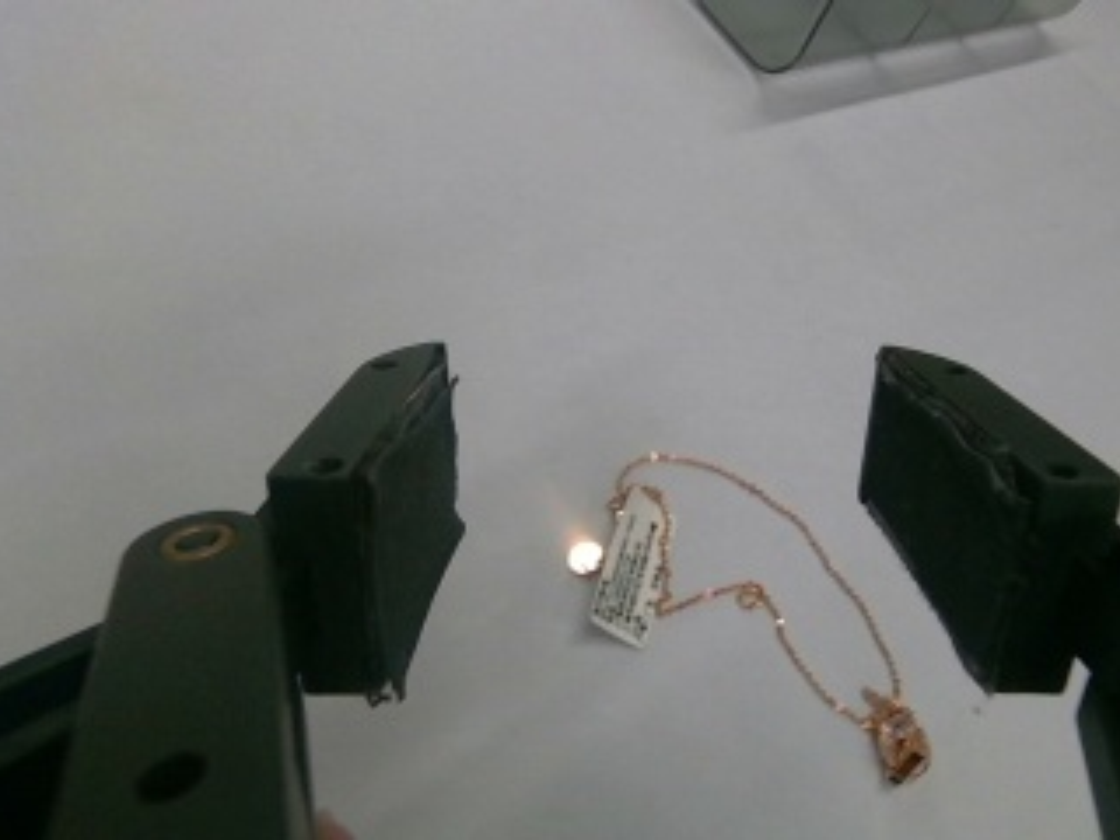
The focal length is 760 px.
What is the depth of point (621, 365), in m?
0.18
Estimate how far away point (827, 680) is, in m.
0.16
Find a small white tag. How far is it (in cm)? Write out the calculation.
Position in the image: (624, 593)
Opposite edges: (618, 634), (651, 498)
Size in pixels = √((651 − 618)² + (634 − 498)²) = 140 px
True size ≈ 3.0 cm
Distance from the camera = focal length × true size ÷ size in pixels = 760 × 3.0 ÷ 140 = 16.3 cm
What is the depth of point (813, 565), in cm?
16.9
